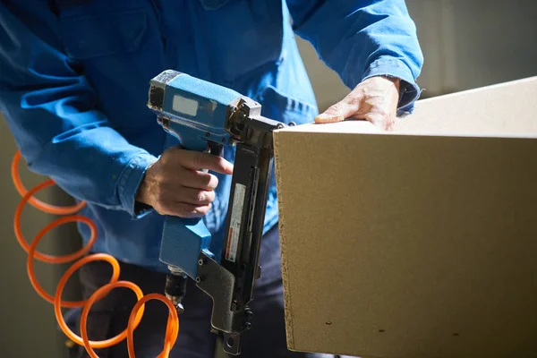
the blue pneumatic nail gun at [247, 196] real-world length: 0.33 meters
depth of the label on nail gun at [235, 223]: 1.27 meters
the blue pneumatic nail gun at [247, 196] camera depth: 1.25 meters
